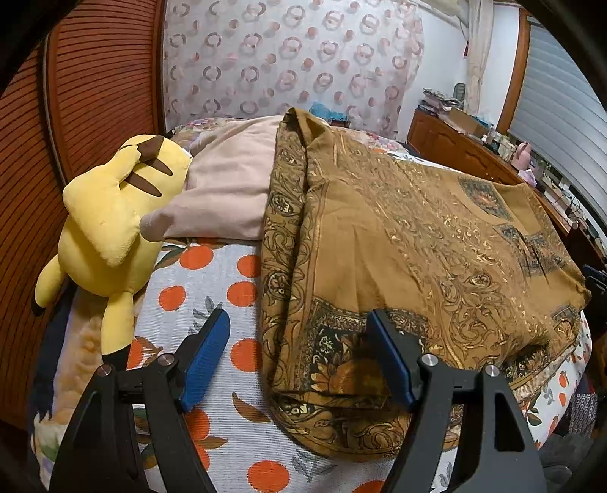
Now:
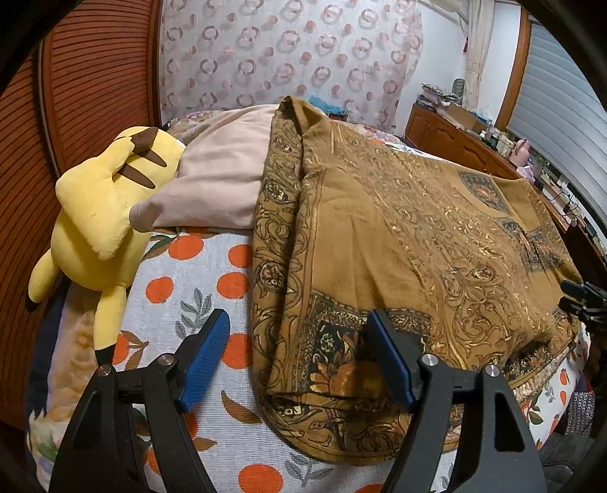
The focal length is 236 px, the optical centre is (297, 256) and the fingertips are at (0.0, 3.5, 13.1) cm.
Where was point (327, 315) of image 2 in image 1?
[325, 320]
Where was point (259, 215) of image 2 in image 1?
[267, 227]
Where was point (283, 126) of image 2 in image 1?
[287, 139]
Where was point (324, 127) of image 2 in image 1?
[327, 139]
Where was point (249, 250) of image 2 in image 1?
[257, 260]
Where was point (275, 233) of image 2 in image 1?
[282, 245]
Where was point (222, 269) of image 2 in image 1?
[231, 279]
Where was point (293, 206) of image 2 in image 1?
[298, 218]
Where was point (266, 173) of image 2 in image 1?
[272, 186]
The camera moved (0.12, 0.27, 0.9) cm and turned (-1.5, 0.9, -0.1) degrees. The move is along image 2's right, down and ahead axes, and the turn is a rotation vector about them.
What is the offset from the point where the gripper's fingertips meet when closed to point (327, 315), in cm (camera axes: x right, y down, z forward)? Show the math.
Match in image 1: (325, 320)
Lens distortion: small
Corrected for the turn = (325, 320) rotated by (1.5, -0.9, 0.1) degrees = (321, 313)
Disparity in x = 321 - 327 = -6 px, too small to triangulate
Depth: about 10.5 cm
Right of the camera = (x - centre x) * depth / focal length = (327 - 297) * 10.5 / 236 = 1.3 cm
Down from the camera = (y - centre y) * depth / focal length = (315 - 256) * 10.5 / 236 = 2.6 cm
Offset = (right, down, depth) - fingertips = (1.3, 2.6, 10.5) - (0.0, 3.5, 13.1) = (1.3, -0.9, -2.6) cm
Between the fingers? maybe
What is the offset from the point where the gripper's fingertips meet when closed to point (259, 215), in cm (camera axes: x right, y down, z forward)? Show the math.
Match in image 1: (267, 227)
Lens distortion: small
Corrected for the turn = (267, 227) rotated by (1.5, -0.9, 0.1) degrees = (263, 221)
Disparity in y = 221 - 215 = 6 px, too small to triangulate
Depth: about 14.5 cm
Right of the camera = (x - centre x) * depth / focal length = (259 - 297) * 14.5 / 236 = -2.3 cm
Down from the camera = (y - centre y) * depth / focal length = (215 - 256) * 14.5 / 236 = -2.5 cm
Offset = (right, down, depth) - fingertips = (-2.3, -2.5, 14.5) - (0.0, 3.5, 13.1) = (-2.3, -6.0, 1.4) cm
Between the fingers? no
